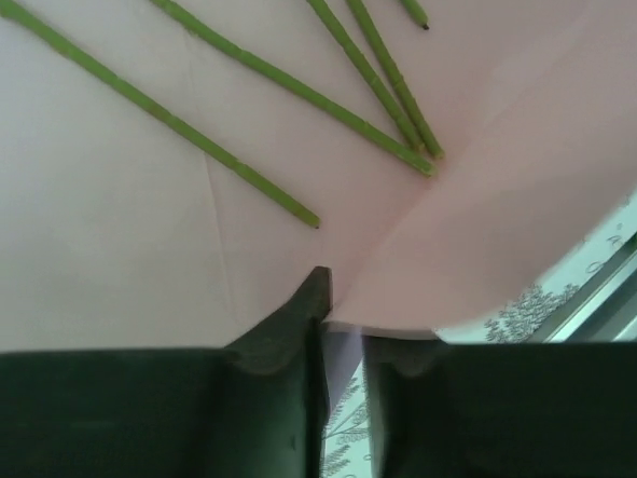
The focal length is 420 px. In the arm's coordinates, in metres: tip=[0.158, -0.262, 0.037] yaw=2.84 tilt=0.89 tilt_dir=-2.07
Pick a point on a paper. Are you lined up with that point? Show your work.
Paper: at (547, 73)
Where the gripper would land if lowered vertically: (330, 270)
Error right in the image ≈ 0.099 m
Error up in the image ≈ 0.088 m
Image right, in the arm's axes = (cos(yaw), sin(yaw)) = (cos(2.84), sin(2.84)) = (-0.955, 0.297)
Image up, in the arm's axes = (-sin(yaw), cos(yaw)) = (-0.297, -0.955)
Move = error right × image right + error up × image up = 0.099 × (-0.955, 0.297) + 0.088 × (-0.297, -0.955) = (-0.121, -0.055) m
Goal = tip + move = (0.158, -0.262) + (-0.121, -0.055) = (0.037, -0.317) m
Distance to move = √((-0.121)² + (-0.055)²) = 0.133 m
Lined up (within 0.02 m)? 0.133 ≥ 0.02, so no
